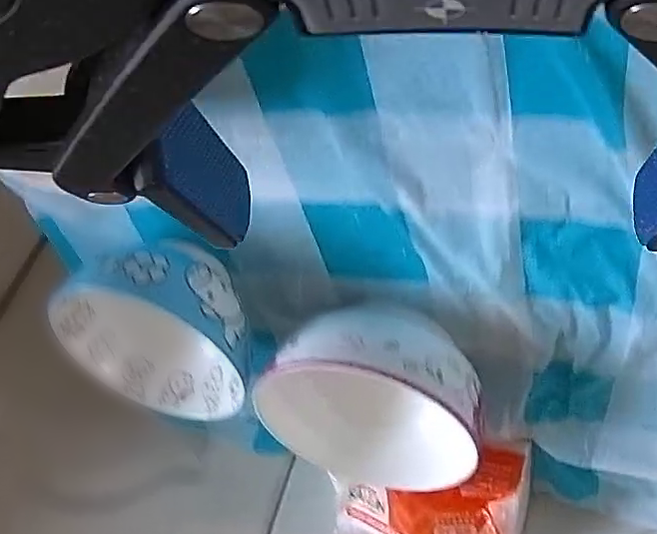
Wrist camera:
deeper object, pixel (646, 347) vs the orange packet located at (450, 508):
The orange packet located at (450, 508)
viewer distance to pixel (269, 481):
50.7 cm
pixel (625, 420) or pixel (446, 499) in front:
Pixel (625, 420)
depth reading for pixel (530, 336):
33.4 cm
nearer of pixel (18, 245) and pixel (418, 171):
Pixel (418, 171)
